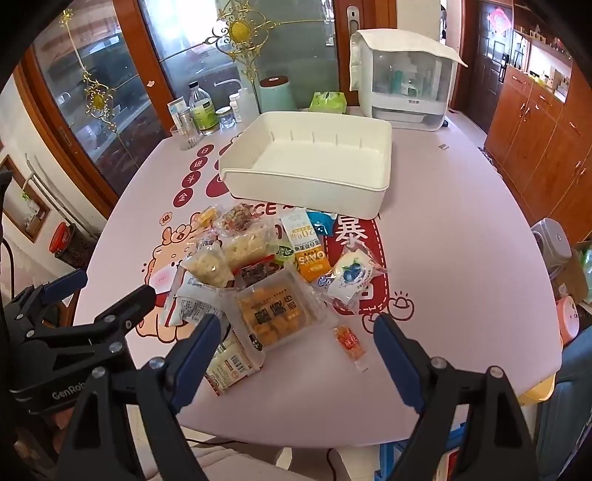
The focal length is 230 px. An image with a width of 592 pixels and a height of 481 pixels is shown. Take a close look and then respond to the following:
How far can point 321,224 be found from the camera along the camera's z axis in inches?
14.52

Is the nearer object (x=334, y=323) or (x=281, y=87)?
(x=334, y=323)

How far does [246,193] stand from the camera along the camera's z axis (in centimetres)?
42.7

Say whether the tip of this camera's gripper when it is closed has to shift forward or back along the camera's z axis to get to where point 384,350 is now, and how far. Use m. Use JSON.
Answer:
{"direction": "back", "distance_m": 0.030}

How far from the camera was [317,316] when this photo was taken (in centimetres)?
28.5

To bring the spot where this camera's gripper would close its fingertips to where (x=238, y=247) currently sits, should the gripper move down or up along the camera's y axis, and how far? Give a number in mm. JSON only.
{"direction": "up", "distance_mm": 48}

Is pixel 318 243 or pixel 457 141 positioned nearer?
pixel 318 243

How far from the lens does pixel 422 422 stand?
47 millimetres

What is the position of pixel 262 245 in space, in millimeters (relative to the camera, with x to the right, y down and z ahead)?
(-51, -15, 340)

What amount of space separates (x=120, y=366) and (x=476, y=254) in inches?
19.23

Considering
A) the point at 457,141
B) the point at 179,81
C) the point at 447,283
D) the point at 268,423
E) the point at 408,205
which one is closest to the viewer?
the point at 268,423

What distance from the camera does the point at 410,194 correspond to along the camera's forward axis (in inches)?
16.14

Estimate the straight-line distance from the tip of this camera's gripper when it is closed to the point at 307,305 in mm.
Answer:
162

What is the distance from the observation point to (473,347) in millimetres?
248

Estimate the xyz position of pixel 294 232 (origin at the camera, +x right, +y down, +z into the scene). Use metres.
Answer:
(-0.003, -0.035, 0.348)

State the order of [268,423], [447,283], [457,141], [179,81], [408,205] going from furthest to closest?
[179,81]
[457,141]
[408,205]
[447,283]
[268,423]

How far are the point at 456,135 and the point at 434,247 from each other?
1.628ft

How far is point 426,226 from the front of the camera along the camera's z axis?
36.6 centimetres

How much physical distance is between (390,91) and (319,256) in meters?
0.501

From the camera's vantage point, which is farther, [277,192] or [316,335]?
[277,192]

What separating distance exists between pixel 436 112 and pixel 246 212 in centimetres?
59.2

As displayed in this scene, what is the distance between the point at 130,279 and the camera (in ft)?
1.281

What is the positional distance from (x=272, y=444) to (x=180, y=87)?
100.2cm

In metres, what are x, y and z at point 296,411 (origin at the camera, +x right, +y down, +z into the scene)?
(-0.001, 0.207, 0.247)

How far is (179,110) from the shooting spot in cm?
61.3

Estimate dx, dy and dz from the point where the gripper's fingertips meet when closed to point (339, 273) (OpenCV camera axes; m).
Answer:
(0.057, -0.011, 0.173)

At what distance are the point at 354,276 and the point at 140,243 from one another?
0.468 meters
